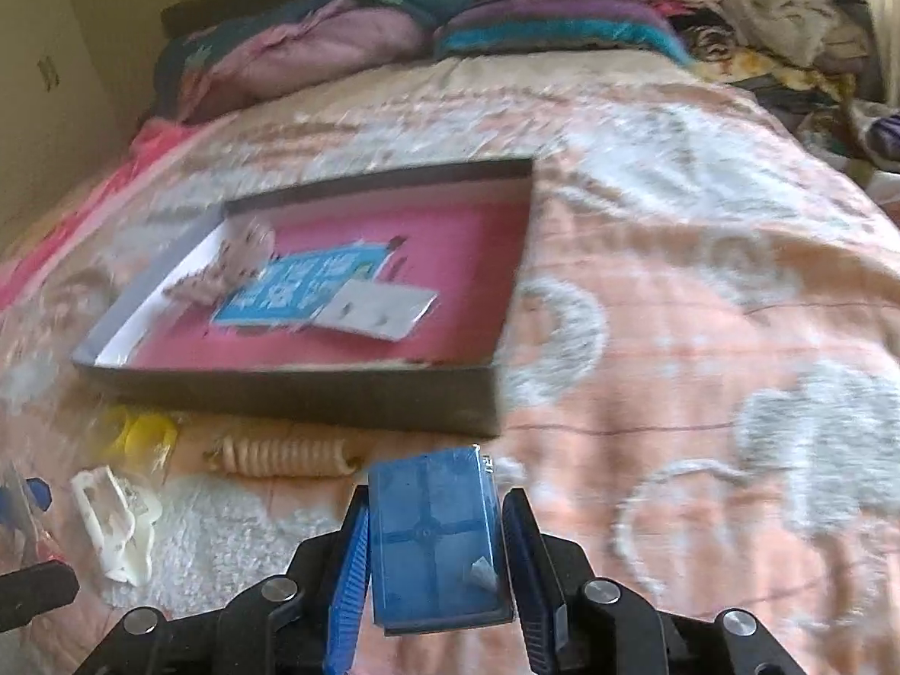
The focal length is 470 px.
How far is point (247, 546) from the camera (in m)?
0.191
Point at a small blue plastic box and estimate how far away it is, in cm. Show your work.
Position in the image: (433, 545)
Edge pixels: (370, 548), (497, 534)
Apparent span = sqrt((497 - 370)**2 + (548 - 534)**2) = 128 px
Actual span ~ 2.9 cm
Distance from the camera = focal length * actual span / apparent span = 470 * 2.9 / 128 = 10.6 cm
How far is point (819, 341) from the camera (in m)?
0.196
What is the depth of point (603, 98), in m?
0.541
